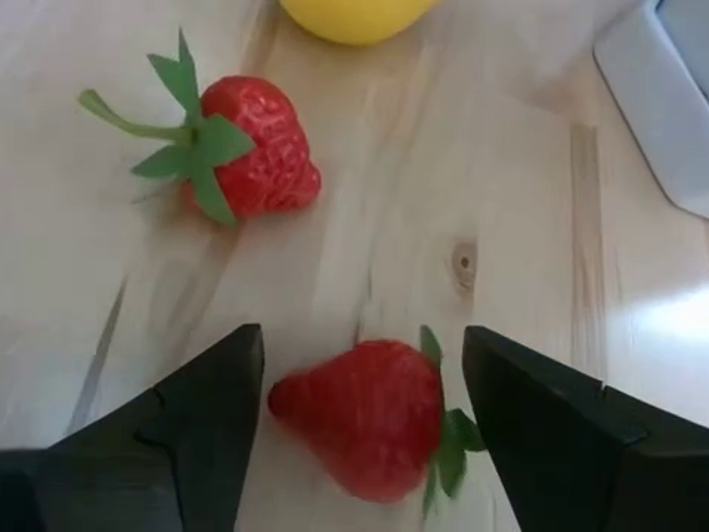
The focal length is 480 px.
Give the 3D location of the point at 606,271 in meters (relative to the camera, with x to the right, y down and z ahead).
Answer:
(0.079, 0.002, 0.154)

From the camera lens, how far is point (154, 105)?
12.4 cm

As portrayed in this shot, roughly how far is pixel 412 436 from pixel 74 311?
0.076 m

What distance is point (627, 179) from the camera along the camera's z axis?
0.563 feet

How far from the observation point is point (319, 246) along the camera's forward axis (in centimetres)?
12.5

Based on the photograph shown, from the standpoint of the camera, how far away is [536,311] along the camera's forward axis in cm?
14.1

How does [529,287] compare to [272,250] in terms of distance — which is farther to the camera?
[529,287]

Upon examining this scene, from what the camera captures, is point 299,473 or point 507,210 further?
point 507,210

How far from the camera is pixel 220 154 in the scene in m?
0.094

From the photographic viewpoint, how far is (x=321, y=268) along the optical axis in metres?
0.123

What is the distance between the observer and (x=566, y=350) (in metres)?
0.140

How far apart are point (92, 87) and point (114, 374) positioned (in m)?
0.073

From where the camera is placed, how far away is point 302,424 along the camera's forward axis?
10.1cm

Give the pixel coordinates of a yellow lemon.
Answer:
(355, 12)

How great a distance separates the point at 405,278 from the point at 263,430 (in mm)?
53

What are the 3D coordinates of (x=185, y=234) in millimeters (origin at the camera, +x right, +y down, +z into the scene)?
(-41, -8, 115)

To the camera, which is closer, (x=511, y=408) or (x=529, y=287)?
(x=511, y=408)

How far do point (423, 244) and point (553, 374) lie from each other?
0.059 m
